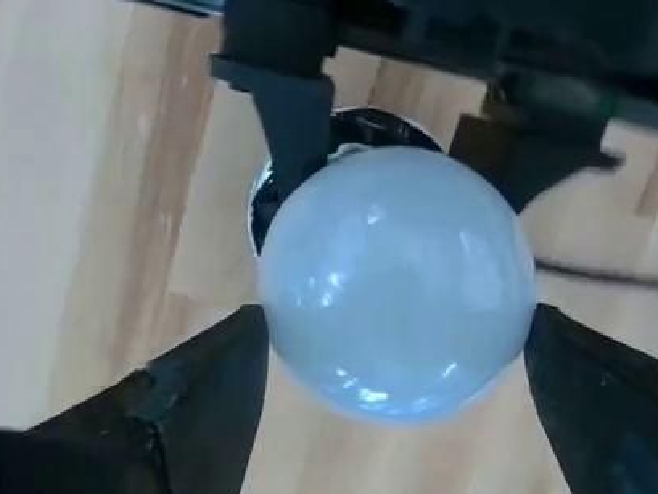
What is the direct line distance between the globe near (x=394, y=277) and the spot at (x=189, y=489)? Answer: 1.9 inches
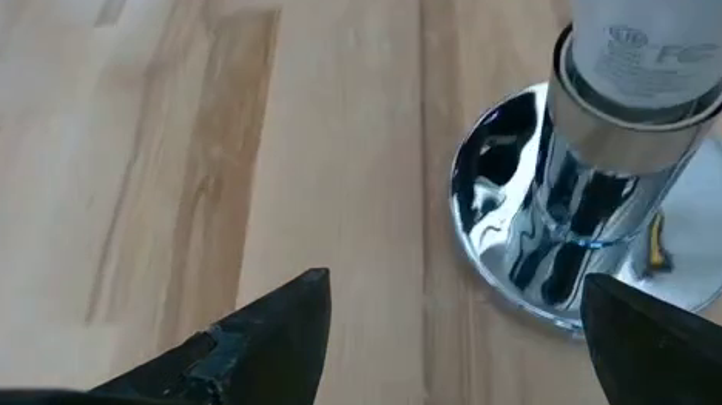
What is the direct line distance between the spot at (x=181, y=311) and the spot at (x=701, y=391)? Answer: 6.7 inches
